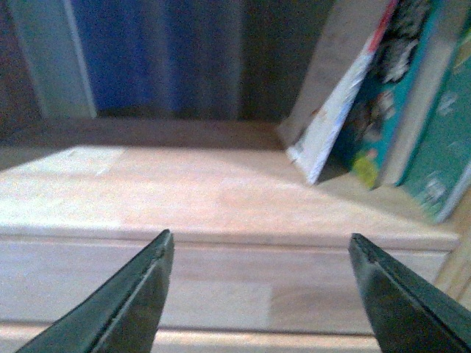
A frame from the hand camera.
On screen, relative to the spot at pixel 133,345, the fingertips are higher.
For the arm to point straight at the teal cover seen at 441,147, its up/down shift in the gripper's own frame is 0.042 m down.
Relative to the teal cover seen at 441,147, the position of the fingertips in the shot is lower.
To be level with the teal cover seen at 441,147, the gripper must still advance 0.179 m.
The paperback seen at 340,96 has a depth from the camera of 0.303 m.
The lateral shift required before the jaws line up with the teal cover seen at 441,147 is 0.189 m to the right.
